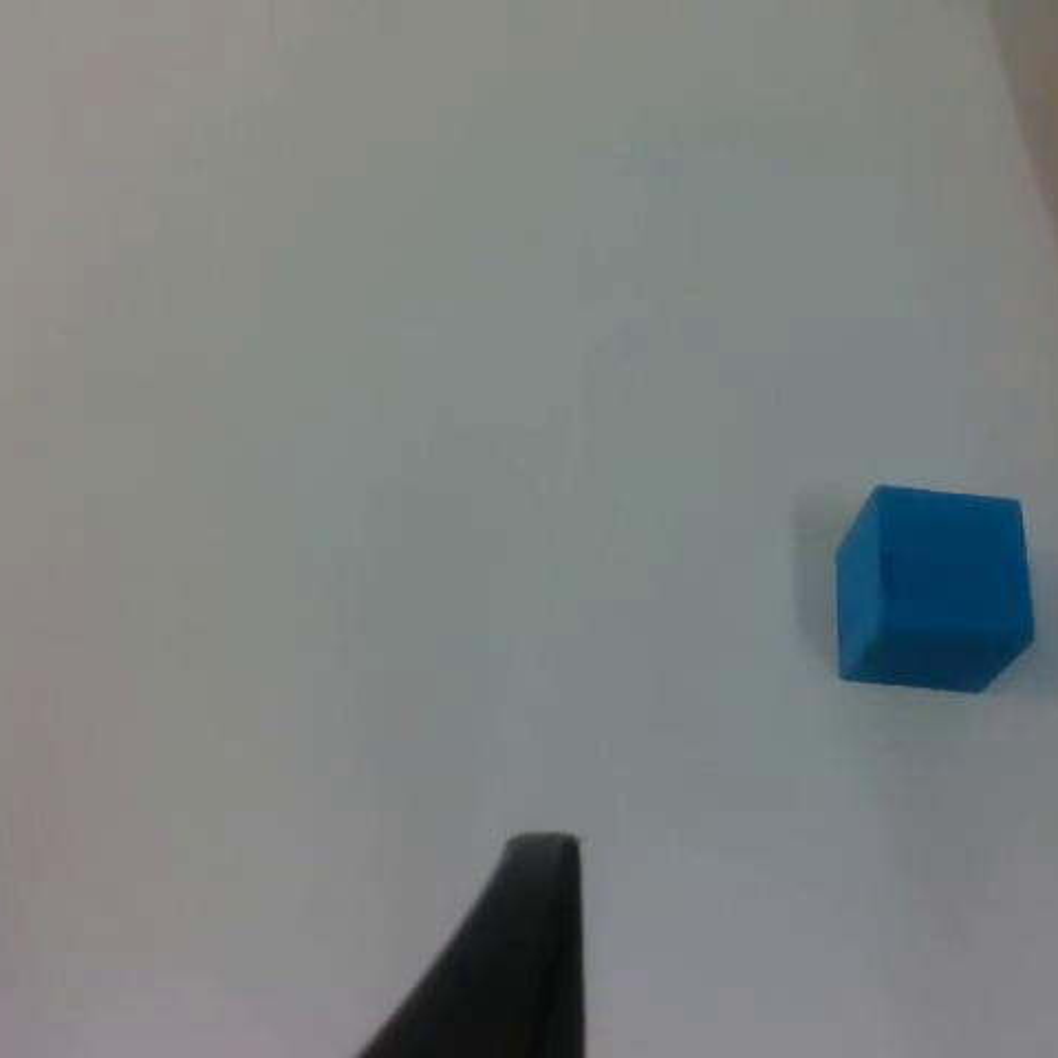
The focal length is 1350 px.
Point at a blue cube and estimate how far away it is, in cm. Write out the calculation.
Location: (933, 563)
Edge pixels: (838, 580), (1029, 599)
Size in pixels = √((1029 − 838)² + (599 − 580)²) = 192 px
Actual size ≈ 6.4 cm
Distance from the camera = focal length × actual size ÷ size in pixels = 1350 × 6.4 ÷ 192 = 45.0 cm
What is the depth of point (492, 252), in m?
0.521
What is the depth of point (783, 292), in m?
0.531
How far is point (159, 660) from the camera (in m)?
0.430
